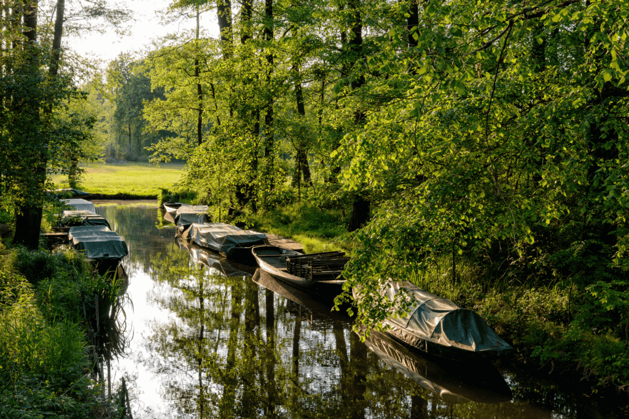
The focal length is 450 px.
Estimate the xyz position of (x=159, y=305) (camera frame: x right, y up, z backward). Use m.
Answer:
(-4.87, -3.00, -13.99)

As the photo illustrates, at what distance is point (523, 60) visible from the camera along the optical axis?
7.36 meters

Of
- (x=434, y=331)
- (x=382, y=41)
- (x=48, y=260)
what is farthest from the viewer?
(x=48, y=260)

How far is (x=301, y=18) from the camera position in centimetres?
1814

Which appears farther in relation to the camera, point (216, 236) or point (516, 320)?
point (216, 236)

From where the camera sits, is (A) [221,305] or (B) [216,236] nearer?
(A) [221,305]

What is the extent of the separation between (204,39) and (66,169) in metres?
17.0

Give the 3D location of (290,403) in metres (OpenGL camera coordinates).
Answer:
(-0.44, -3.59, -8.23)

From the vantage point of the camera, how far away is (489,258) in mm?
11875

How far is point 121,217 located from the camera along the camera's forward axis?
32.0m

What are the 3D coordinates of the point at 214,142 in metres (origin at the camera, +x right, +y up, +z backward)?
(-4.53, 3.01, -20.12)

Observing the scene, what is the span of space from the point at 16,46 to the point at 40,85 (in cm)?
172

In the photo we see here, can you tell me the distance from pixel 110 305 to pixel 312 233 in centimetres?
1154

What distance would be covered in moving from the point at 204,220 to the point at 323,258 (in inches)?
536

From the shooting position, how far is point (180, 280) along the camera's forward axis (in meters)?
17.1

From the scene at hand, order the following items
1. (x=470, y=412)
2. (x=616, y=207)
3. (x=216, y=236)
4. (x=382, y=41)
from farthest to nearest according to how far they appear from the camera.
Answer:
(x=216, y=236)
(x=470, y=412)
(x=616, y=207)
(x=382, y=41)

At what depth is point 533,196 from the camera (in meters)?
7.46

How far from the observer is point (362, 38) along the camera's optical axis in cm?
2017

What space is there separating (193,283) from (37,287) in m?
6.54

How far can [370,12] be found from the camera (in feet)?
44.8

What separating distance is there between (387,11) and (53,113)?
9663 mm

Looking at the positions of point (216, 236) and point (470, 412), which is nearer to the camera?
point (470, 412)

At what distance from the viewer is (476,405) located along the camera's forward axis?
27.1 feet
